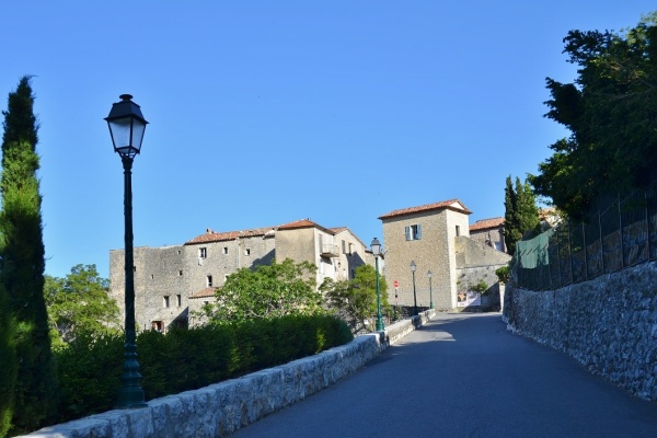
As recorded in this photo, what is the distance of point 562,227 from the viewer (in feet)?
65.5

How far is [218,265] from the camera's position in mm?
70938

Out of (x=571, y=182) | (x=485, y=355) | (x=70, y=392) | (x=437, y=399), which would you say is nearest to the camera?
(x=70, y=392)

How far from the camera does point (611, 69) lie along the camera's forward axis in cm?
1216

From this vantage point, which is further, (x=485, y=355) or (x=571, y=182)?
(x=485, y=355)

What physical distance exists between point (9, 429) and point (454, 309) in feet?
198

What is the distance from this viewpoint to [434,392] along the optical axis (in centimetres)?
1149

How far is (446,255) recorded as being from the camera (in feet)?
213

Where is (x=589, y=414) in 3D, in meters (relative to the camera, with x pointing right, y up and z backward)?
(3.48, -2.60, -8.84)

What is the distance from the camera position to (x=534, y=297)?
2544cm

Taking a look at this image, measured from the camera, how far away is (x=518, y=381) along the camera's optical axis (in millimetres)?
12641

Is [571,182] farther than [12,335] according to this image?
Yes

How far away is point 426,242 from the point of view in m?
67.2

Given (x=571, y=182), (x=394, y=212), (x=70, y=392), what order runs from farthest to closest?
1. (x=394, y=212)
2. (x=571, y=182)
3. (x=70, y=392)

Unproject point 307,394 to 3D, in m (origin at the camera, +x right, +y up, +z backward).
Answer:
(-0.39, -3.18, -11.99)

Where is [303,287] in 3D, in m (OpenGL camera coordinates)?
(-1.21, -3.37, -32.72)

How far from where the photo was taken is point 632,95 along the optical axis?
1116 centimetres

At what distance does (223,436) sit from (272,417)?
5.23 feet

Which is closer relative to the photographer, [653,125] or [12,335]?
[12,335]

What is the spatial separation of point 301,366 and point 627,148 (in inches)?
263

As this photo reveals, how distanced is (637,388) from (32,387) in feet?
28.6

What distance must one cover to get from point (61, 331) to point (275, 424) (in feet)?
122

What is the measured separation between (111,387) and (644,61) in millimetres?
10503
